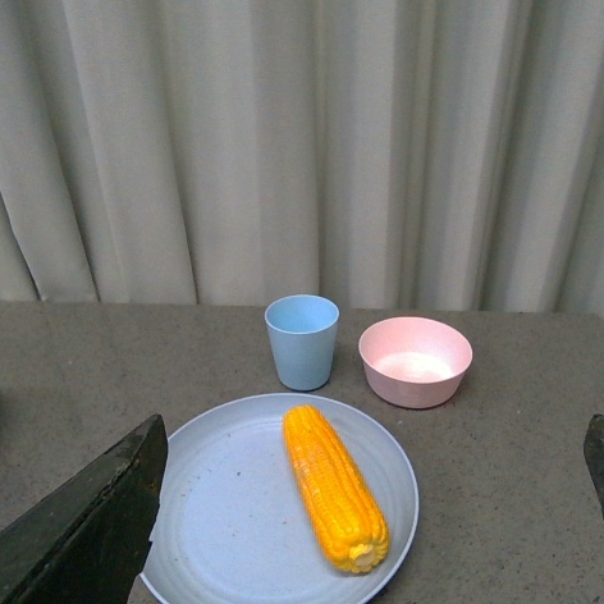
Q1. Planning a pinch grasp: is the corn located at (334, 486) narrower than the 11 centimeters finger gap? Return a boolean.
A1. true

